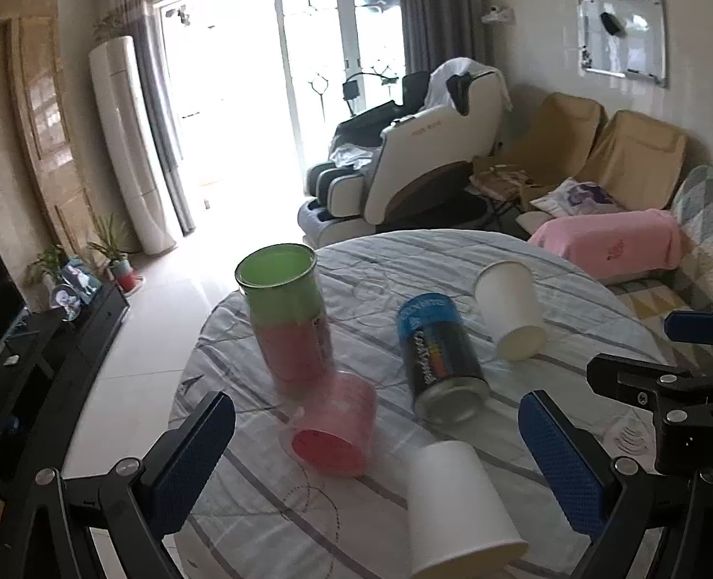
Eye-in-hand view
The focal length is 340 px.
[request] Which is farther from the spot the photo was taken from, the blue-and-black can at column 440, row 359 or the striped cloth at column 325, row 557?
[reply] the blue-and-black can
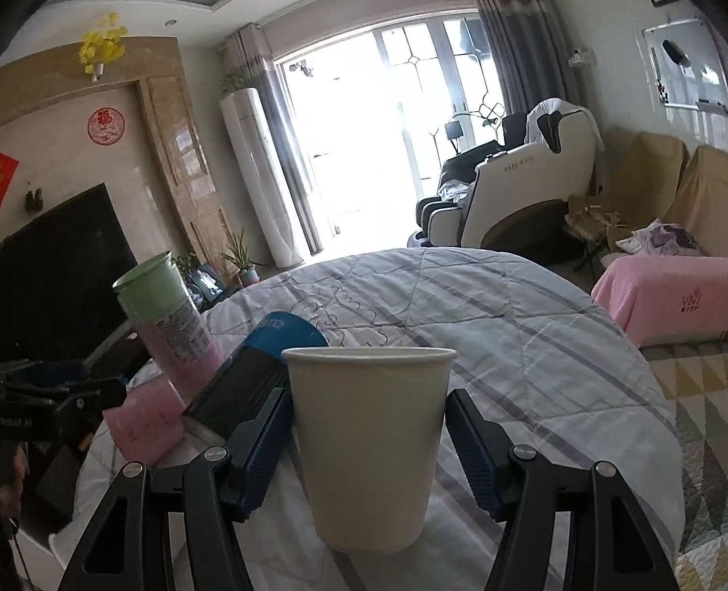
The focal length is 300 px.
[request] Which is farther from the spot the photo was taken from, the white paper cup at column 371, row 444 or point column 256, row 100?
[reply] point column 256, row 100
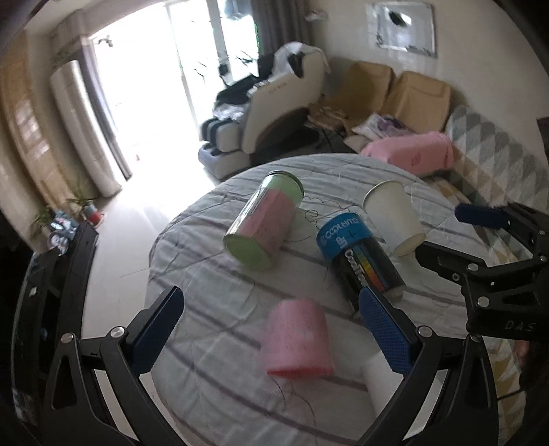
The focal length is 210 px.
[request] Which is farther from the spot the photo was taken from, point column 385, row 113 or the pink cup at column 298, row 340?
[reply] point column 385, row 113
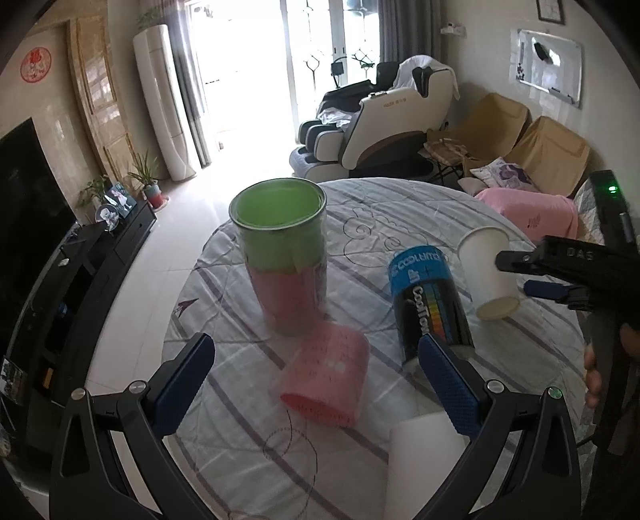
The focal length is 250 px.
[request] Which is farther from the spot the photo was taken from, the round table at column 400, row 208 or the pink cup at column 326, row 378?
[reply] the round table
